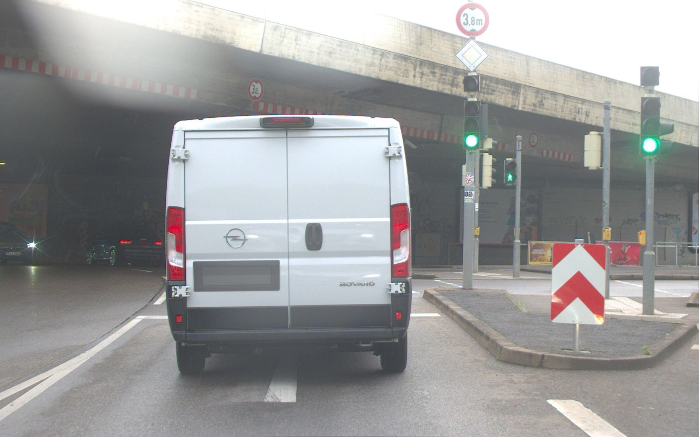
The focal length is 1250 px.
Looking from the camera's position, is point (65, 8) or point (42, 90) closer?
point (65, 8)

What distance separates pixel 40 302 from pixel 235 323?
32.2 feet

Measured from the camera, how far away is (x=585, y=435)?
8.21 m

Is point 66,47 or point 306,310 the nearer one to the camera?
point 306,310

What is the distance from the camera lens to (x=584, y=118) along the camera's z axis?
4100cm

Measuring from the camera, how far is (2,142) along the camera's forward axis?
1884 inches

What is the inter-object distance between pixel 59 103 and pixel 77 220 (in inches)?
985

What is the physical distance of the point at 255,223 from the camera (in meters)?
9.89

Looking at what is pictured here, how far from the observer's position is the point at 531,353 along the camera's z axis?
11.5 meters

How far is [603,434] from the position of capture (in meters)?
8.18

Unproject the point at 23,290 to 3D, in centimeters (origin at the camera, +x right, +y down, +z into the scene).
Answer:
(-557, 129, 2143)

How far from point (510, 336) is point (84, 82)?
18731 millimetres

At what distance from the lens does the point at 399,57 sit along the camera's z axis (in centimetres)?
3330

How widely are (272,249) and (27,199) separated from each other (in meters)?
51.1

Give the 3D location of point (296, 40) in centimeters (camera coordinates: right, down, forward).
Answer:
(-122, -419, 3026)

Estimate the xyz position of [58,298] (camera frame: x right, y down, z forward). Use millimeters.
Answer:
(-4574, 1330, 19759)

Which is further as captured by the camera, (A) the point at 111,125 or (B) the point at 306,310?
(A) the point at 111,125

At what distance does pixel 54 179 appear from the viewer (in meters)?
58.8

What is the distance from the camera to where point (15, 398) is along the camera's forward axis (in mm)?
9602

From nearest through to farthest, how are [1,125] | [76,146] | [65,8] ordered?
[65,8] → [1,125] → [76,146]

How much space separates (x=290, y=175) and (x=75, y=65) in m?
19.6

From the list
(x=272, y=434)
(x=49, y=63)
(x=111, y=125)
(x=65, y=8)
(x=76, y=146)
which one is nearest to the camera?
(x=272, y=434)

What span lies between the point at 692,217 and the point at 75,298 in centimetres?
4161
